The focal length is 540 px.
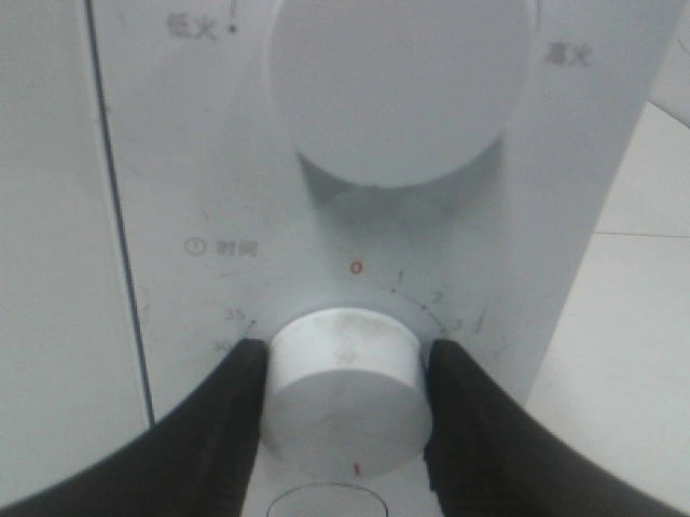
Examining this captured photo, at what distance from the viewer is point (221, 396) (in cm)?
8.9

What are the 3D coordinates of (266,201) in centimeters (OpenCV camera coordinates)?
(-1.5, -0.7, 10.3)

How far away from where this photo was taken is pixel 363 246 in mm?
109

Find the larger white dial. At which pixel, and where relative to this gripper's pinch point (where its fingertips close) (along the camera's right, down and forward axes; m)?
(399, 77), offset (0.007, -0.054, -0.046)

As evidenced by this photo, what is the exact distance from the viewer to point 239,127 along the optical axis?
95 millimetres

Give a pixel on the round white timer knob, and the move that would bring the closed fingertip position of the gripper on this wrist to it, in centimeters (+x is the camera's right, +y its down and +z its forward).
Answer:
[344, 388], offset (0.0, -0.2, -1.4)

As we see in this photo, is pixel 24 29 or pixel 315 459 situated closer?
pixel 24 29

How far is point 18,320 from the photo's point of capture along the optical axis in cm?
11.7

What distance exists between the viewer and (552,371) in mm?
283

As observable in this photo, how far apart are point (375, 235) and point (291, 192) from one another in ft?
0.06

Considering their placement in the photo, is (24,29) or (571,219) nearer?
(24,29)

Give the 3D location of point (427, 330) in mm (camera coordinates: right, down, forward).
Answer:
(19, 20, 121)

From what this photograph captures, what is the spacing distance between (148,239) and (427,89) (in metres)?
0.06

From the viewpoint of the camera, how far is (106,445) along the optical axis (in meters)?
0.14

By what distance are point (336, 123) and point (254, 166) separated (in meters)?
0.03

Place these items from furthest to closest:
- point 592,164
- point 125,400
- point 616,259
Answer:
point 616,259
point 125,400
point 592,164

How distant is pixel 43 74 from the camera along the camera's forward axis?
0.09 metres

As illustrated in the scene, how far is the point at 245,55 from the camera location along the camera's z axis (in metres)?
0.09
